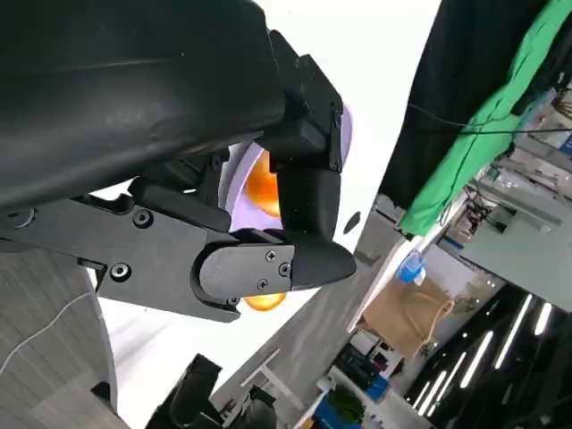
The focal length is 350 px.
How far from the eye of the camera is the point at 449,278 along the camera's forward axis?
6.23m

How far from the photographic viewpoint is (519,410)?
4216 mm

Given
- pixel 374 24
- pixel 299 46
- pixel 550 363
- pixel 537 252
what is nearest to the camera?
pixel 299 46

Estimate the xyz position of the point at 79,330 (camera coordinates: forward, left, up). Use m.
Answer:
(1.428, 0.867, -0.471)

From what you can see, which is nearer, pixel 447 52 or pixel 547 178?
pixel 447 52

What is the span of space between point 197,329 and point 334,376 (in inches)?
270.92

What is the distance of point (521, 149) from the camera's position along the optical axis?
17.954 feet

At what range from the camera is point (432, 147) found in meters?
0.81

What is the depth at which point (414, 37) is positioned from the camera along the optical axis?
47.1cm

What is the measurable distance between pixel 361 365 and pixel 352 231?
6505mm

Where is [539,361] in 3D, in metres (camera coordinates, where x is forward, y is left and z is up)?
(4.355, -3.112, -1.833)

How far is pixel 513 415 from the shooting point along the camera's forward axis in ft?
13.98

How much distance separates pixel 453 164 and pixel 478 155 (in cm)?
19.1

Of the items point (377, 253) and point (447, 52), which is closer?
point (447, 52)

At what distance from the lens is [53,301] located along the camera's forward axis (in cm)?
125.1

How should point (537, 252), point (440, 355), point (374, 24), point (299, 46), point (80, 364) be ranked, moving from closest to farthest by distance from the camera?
point (299, 46) < point (374, 24) < point (537, 252) < point (80, 364) < point (440, 355)

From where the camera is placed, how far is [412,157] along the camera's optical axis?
0.85 meters

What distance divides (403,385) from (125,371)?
6891 millimetres

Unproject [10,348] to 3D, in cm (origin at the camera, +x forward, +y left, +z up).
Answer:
(121.5, 97.9, -46.4)

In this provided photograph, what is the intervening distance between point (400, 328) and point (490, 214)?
0.56 metres

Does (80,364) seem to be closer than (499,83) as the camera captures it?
No

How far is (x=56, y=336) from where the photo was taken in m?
1.35

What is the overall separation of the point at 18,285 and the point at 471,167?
1.41 metres
